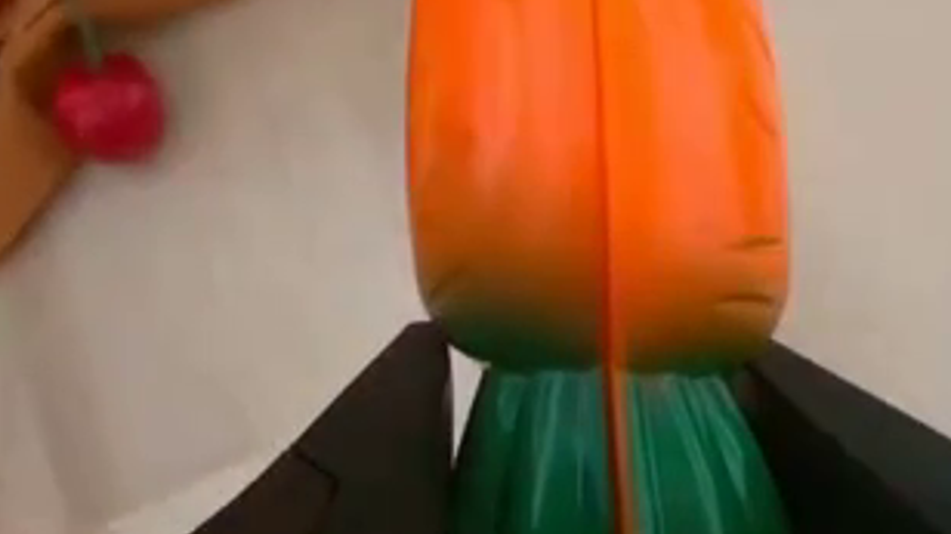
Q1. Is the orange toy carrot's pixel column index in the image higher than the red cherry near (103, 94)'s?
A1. yes

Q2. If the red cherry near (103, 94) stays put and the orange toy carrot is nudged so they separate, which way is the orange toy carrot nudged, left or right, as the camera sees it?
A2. right

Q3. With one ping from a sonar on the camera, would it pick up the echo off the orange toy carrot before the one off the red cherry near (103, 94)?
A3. yes

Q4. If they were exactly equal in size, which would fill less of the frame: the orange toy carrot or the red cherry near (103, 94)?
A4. the red cherry

